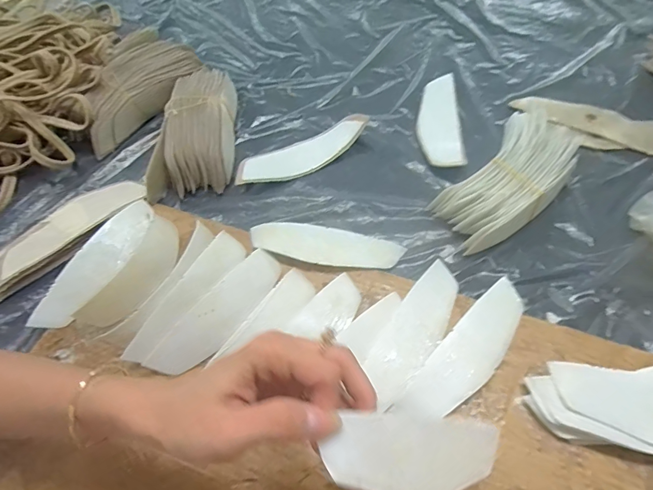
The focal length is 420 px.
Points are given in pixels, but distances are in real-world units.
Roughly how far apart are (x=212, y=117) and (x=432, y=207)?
27.1 cm

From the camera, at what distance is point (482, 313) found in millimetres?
369

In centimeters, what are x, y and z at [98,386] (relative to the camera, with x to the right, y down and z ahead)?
(-14.3, 8.9, 26.2)

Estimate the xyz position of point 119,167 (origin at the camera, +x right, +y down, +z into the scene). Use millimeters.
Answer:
(-256, -96, 518)

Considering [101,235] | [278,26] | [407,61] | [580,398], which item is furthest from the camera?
[278,26]

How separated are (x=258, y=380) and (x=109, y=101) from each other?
461 millimetres

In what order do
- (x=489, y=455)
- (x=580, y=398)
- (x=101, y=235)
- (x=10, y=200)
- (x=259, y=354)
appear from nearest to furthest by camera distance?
(x=259, y=354) < (x=489, y=455) < (x=580, y=398) < (x=101, y=235) < (x=10, y=200)

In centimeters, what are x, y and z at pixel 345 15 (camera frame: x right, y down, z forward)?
(3.0, -36.7, 66.9)

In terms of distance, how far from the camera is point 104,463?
1.091 feet

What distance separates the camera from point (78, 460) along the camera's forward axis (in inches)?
13.13

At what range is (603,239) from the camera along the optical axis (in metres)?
0.416

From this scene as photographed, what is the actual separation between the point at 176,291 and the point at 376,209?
8.68 inches

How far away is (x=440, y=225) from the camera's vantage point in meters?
0.440

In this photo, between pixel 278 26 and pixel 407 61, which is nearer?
pixel 407 61

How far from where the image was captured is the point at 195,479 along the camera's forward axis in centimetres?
32.4

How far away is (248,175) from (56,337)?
0.249 m

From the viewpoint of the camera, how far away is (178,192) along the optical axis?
0.482m

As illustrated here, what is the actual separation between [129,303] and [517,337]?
362 mm

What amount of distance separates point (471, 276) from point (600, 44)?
0.427m

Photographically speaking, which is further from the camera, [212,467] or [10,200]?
[10,200]

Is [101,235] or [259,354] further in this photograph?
[101,235]

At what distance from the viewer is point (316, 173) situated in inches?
19.33

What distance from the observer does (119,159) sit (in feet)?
1.706
